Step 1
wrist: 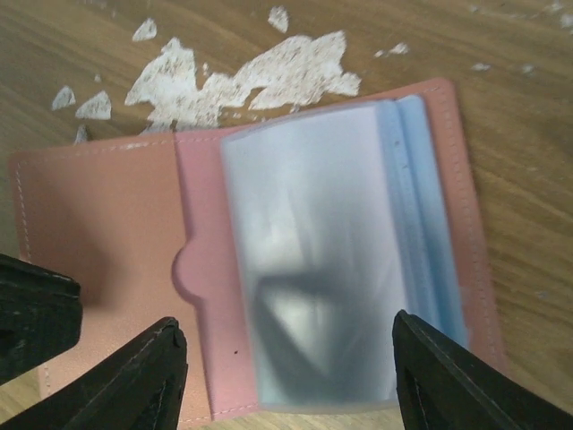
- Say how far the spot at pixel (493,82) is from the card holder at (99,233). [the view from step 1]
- Best guess: 14.9 centimetres.
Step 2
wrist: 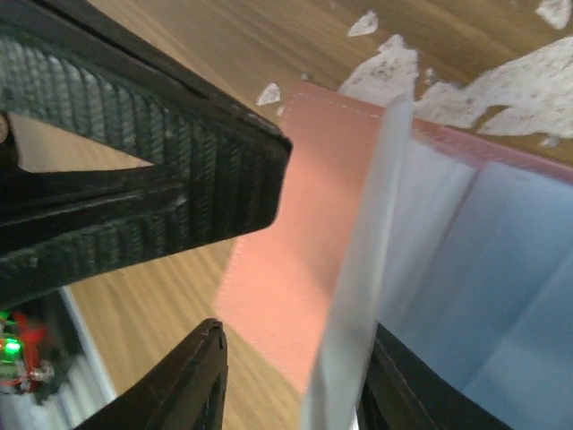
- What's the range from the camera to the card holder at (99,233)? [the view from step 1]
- Around 12.6 centimetres.
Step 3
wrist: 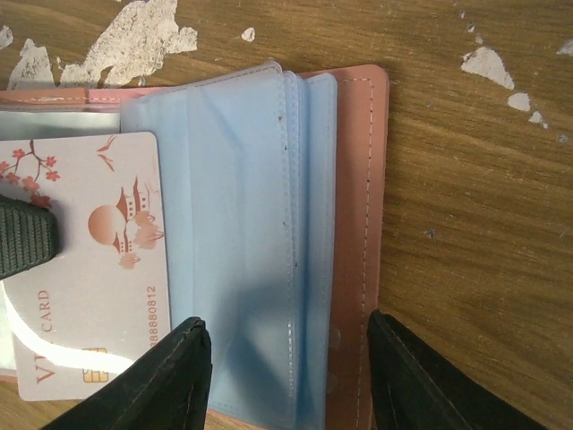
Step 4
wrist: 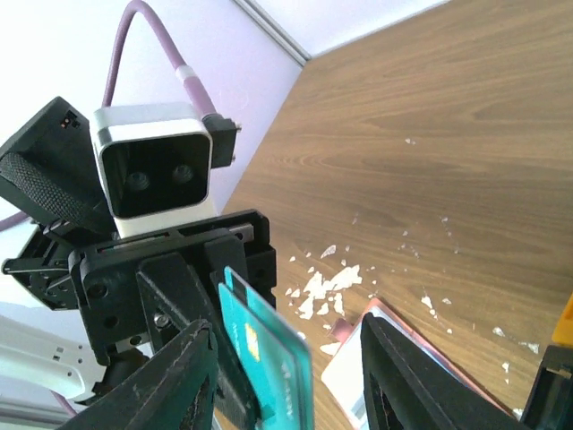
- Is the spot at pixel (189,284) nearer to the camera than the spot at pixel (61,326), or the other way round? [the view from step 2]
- That's the spot at pixel (189,284).
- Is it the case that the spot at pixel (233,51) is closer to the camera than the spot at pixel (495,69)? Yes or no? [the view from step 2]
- No.
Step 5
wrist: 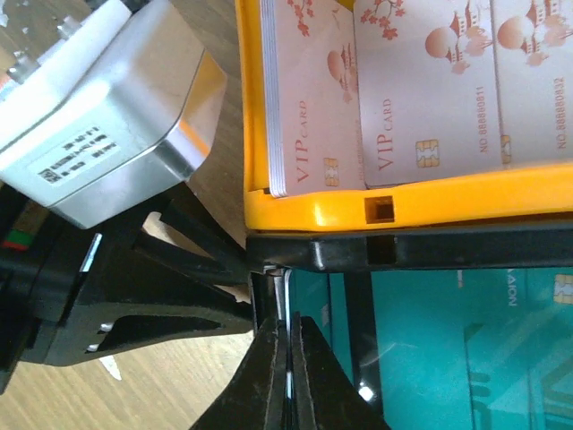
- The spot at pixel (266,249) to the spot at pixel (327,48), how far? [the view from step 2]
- Approximately 8.4 centimetres.
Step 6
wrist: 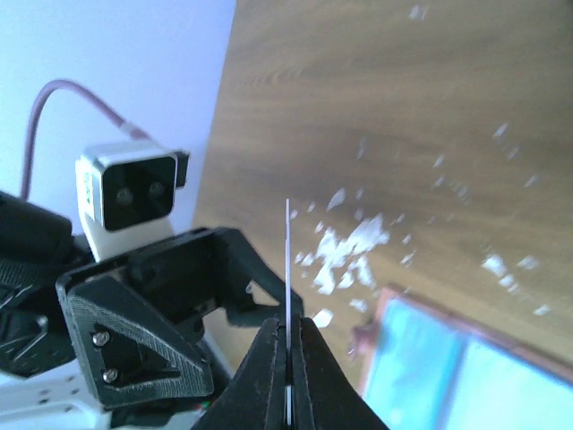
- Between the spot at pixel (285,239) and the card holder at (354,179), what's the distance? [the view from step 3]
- About 2.4 centimetres apart.
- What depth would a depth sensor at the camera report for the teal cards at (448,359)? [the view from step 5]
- Around 14.3 centimetres.
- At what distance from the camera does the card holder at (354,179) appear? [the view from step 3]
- Close to 9.4 centimetres.
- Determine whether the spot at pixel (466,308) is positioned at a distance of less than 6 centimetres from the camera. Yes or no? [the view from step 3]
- No.
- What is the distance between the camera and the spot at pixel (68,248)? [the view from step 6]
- Around 23.5 centimetres.
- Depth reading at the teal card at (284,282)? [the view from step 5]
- 10.9 centimetres, roughly.
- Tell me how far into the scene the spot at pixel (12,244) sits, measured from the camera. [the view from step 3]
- I'd estimate 10.4 centimetres.
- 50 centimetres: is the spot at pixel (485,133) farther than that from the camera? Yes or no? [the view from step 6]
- No.
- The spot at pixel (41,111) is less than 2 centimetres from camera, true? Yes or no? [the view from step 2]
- No.
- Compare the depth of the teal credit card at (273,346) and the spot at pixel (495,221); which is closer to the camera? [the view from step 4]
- Should be the teal credit card at (273,346).
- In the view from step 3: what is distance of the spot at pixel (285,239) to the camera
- 9.1 centimetres or so.
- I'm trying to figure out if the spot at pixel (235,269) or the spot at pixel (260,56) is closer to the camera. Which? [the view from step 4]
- The spot at pixel (235,269) is closer.
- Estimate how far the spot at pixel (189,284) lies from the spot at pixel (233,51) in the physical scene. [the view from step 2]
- Just about 11.5 centimetres.
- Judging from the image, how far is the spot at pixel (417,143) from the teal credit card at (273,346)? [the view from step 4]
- 39.9 centimetres
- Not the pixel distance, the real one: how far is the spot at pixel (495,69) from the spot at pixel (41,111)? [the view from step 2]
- It's about 11.4 centimetres.
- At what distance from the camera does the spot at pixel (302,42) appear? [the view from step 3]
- 10.2 centimetres, roughly.
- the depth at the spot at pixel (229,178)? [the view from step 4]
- Looks like 85.0 centimetres.
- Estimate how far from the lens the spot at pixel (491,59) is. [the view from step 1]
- About 12.0 centimetres.
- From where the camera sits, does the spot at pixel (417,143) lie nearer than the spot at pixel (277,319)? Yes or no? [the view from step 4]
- No.
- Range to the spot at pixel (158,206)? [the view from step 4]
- Depth: 14.9 centimetres.
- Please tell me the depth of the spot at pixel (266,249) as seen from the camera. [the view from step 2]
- Around 14.9 centimetres.
